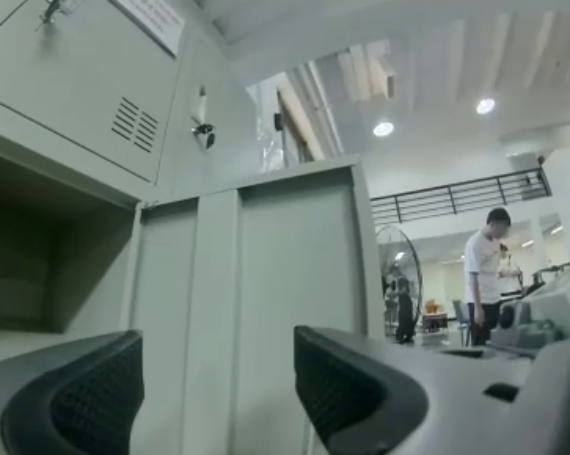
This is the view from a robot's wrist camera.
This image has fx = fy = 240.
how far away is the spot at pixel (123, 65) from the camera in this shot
239 mm
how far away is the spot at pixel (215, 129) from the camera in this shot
453 mm
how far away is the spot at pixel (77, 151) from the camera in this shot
179 mm
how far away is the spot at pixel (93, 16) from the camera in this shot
186 mm
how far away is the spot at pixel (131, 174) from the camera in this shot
246 mm
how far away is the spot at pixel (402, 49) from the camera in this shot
3601 mm
